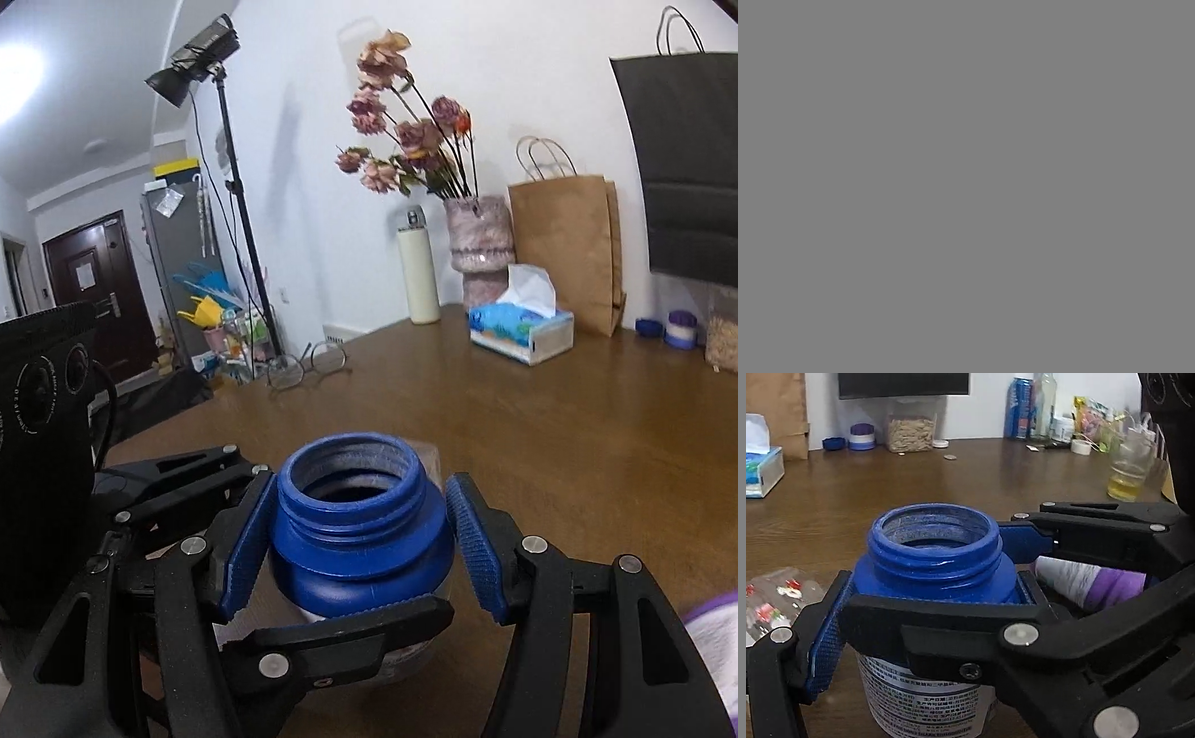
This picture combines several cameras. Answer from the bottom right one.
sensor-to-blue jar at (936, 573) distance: 0.085m
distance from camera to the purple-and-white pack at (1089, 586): 0.226m
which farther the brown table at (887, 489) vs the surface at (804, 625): the brown table at (887, 489)
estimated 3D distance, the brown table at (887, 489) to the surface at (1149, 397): 0.396m
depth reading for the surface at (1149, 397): 0.104m
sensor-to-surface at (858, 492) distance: 0.418m
